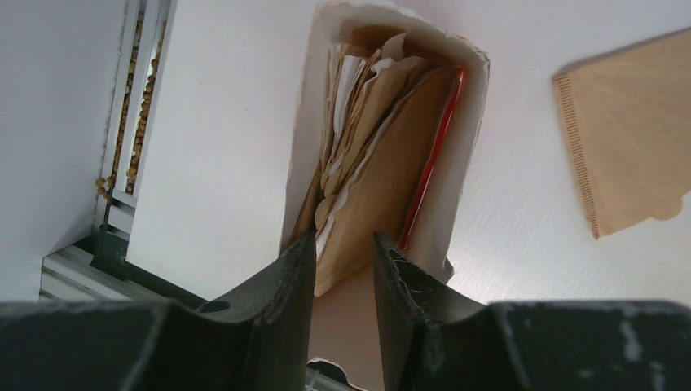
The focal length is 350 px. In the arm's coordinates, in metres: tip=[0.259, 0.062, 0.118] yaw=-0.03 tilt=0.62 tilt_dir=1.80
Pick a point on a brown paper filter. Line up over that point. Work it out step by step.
Brown paper filter: pixel (625, 94)
Spot straight below the gripper: (347, 230)
Gap right in the picture ~ 0.150 m
Gap up in the picture ~ 0.060 m
Picture right, in the arm's axes = (cos(yaw), sin(yaw)) = (cos(-0.03), sin(-0.03)) = (1.000, -0.030)
Picture up, in the arm's axes = (-sin(yaw), cos(yaw)) = (0.030, 1.000)
Move = gap right * picture right + gap up * picture up = 0.150 * (1.000, -0.030) + 0.060 * (0.030, 1.000) = (0.152, 0.056) m
New position = tip + move = (0.259, 0.062) + (0.152, 0.056) = (0.411, 0.118) m
Length of the move = sqrt(0.152**2 + 0.056**2) = 0.162 m
Lined up before moving (within 0.02 m)? 0.162 >= 0.02, so no
